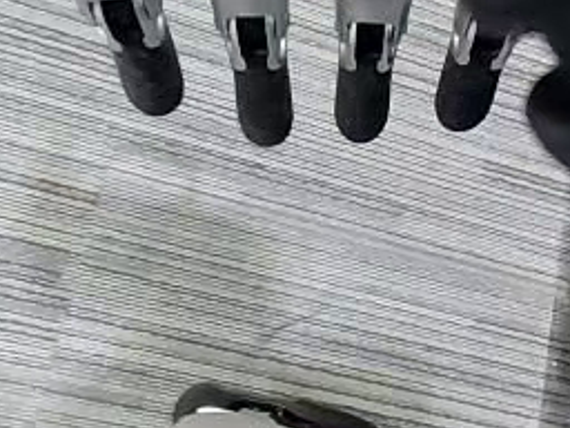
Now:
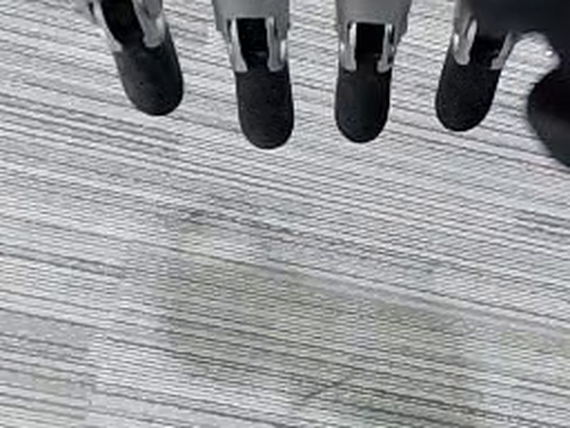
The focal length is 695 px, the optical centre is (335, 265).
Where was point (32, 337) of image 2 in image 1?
[3, 258]
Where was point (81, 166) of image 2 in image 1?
[52, 86]
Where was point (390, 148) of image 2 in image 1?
hidden
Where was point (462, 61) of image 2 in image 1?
on the gripper
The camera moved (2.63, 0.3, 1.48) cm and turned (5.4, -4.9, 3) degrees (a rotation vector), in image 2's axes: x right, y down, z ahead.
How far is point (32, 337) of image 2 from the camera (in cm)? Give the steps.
Match in image 1: (3, 258)
Lens distortion: small
With the camera's turn undone = (3, 258) rotated by (-5.4, 4.9, -3) degrees = (74, 338)
Shift in x = 74 − 32 = 42 px
Pixels from centre = 74 − 335 = -261 px
Depth = (focal length × move right − pixels from centre × move ahead) / shift = (695 × 2.63 − (-261) × 1.48) / 42 = (1827.85 − (-386.28)) / 42 = 2214.13 / 42 = 52.7 cm
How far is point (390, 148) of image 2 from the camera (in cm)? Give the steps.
Match in image 1: hidden, so can't triangulate
Depth ≈ 59.5 cm
